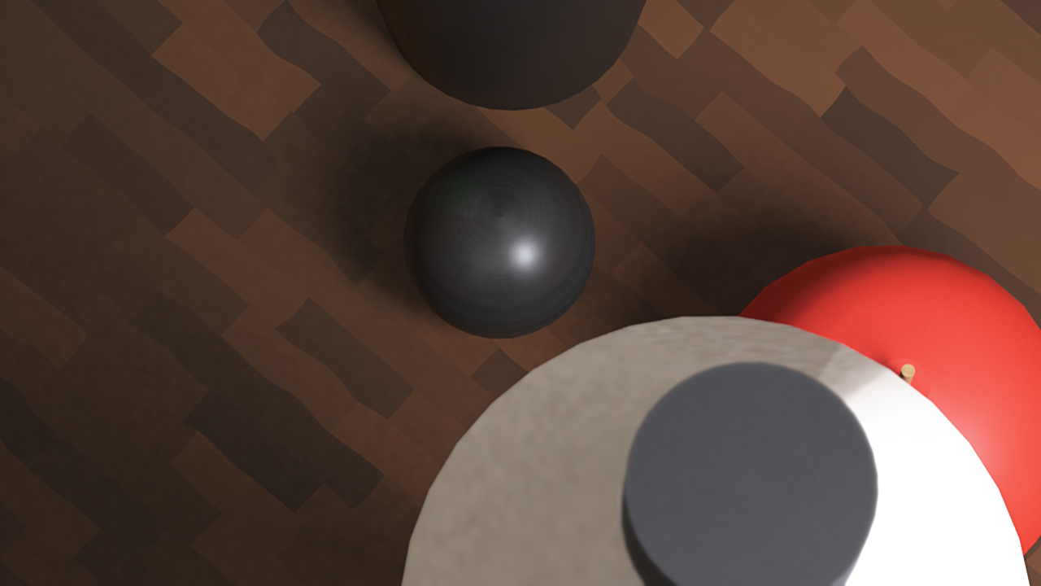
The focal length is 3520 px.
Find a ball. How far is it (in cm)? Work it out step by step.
Location: (499, 242)
Opposite edges: (499, 146), (499, 338)
Size in pixels = 338 - 146 = 192 px
Real size ≈ 3.9 cm
Depth = focal length * real size / size in pixels = 3520 * 3.9 / 192 = 71.5 cm
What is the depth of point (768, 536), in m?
0.412
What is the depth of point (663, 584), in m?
0.416
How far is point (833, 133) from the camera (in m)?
0.756
